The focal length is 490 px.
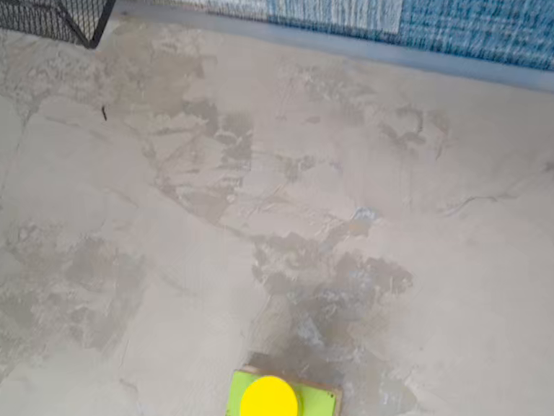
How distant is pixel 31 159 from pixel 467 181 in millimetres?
392

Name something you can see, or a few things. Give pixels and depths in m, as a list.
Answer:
- cylinder (269, 410): 0.254 m

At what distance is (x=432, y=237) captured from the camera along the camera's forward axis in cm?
38.8

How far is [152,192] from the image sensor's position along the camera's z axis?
0.434 m

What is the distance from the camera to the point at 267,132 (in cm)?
44.2

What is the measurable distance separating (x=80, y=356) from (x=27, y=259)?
0.319ft

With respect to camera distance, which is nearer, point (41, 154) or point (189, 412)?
point (189, 412)

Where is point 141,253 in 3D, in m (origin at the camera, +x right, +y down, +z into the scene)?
(-0.115, 0.037, 0.415)

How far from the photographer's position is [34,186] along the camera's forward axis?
45.2 cm

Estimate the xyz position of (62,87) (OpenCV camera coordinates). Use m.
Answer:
(-0.210, -0.110, 0.491)

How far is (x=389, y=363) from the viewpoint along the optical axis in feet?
1.173

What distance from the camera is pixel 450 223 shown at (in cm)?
39.1

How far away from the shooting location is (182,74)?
477 millimetres

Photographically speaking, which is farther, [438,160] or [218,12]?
[218,12]

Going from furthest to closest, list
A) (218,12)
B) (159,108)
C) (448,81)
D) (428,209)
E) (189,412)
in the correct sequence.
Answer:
(218,12) → (159,108) → (448,81) → (428,209) → (189,412)

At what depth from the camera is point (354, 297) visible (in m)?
0.379

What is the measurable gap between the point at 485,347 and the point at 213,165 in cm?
26.1

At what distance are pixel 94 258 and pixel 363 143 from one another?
0.814 feet
